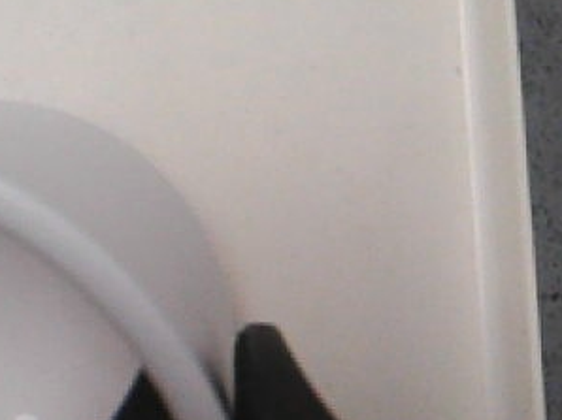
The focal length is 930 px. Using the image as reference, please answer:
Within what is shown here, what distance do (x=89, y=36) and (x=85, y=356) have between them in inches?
3.34

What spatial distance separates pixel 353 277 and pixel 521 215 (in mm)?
45

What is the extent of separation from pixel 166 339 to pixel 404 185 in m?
0.154

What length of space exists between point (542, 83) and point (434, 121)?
35 mm

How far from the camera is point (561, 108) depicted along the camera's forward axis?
0.258 m

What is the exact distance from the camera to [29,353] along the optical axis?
0.560 feet

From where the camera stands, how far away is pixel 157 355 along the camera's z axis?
95 millimetres

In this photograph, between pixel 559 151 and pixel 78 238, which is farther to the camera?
pixel 559 151

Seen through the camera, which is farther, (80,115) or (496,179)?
(496,179)

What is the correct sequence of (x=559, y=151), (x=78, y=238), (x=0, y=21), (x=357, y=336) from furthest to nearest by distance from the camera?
(x=559, y=151) > (x=357, y=336) > (x=0, y=21) > (x=78, y=238)

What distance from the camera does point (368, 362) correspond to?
0.236 metres

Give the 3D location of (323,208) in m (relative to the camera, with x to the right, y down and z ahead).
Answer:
(0.011, -0.001, 0.235)

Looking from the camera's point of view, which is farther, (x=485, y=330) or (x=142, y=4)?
(x=485, y=330)

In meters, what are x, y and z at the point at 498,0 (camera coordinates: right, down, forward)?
(0.056, -0.054, 0.243)

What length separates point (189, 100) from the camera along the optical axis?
0.742ft

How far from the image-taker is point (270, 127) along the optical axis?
0.760 ft

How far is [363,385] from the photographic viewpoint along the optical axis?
0.773 ft

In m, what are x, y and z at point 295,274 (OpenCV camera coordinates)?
(0.003, 0.016, 0.232)

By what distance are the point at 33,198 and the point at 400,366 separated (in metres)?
0.165

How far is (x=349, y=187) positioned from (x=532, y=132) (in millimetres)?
55

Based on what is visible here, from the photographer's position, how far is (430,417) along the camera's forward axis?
24.0cm

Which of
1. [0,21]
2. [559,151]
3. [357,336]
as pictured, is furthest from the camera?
[559,151]

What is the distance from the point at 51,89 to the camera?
0.711ft
